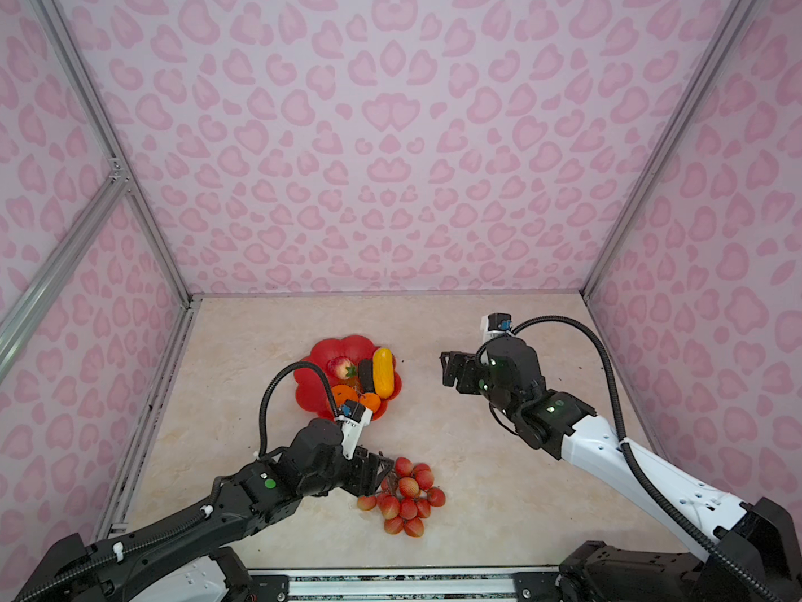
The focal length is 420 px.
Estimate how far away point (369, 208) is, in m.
1.06
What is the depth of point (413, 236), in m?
1.12
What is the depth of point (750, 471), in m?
0.77
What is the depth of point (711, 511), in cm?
43.2
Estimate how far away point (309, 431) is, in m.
0.61
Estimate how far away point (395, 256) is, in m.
1.18
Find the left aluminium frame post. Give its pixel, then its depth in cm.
(119, 163), 92.2 cm
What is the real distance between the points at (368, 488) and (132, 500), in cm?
53.8
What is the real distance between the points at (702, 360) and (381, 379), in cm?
67.2
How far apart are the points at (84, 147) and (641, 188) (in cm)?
122.4
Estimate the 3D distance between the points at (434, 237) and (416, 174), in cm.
18.9
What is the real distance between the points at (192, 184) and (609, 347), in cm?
116.5
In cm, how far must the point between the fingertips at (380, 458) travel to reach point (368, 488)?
9.6
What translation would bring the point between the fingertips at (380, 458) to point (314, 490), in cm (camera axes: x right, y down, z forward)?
-10.5, 0.7, -14.0
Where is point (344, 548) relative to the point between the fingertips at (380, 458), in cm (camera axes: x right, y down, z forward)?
-6.7, 17.9, 2.0
